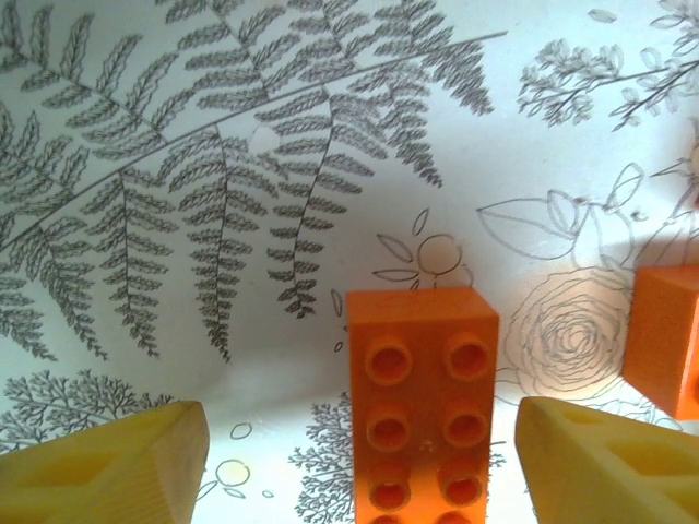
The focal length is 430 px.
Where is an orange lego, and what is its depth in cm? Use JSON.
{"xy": [661, 360], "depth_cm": 9.9}
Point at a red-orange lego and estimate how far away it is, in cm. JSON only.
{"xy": [423, 346], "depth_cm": 8.4}
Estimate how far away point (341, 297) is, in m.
0.105
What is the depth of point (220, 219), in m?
0.099
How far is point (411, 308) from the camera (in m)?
0.092
